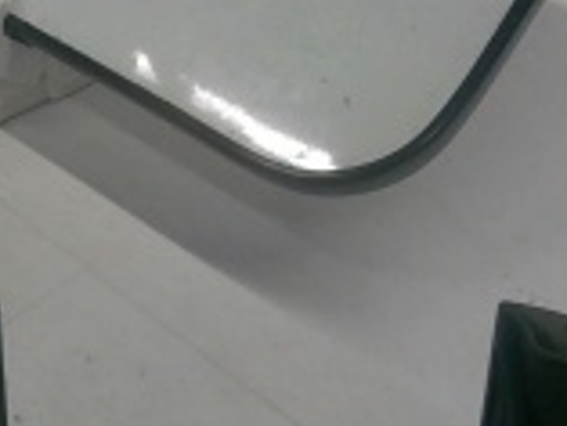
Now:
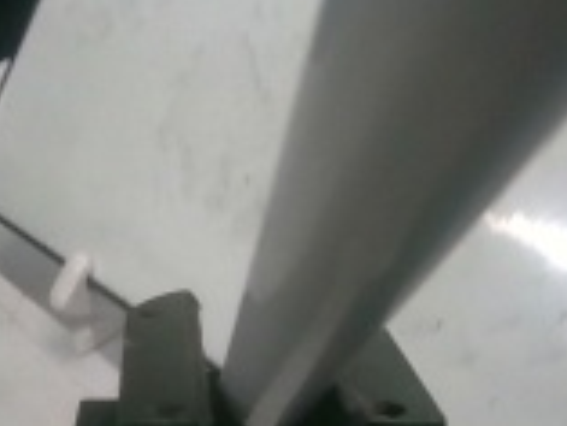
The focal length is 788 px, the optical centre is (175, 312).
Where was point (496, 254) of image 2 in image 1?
out of view
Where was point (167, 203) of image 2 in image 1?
out of view
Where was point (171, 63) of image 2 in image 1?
out of view
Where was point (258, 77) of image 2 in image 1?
out of view
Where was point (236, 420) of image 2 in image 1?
out of view
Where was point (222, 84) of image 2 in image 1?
out of view
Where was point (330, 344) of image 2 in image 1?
out of view
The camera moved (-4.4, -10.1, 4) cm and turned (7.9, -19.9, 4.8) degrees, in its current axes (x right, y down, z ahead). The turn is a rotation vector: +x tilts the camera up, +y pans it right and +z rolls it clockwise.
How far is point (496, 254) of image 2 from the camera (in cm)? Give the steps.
Match in image 1: out of view, so can't triangulate
Depth ≈ 18.8 cm
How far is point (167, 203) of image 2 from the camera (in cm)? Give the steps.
Match in image 1: out of view, so can't triangulate
Depth ≈ 27.1 cm
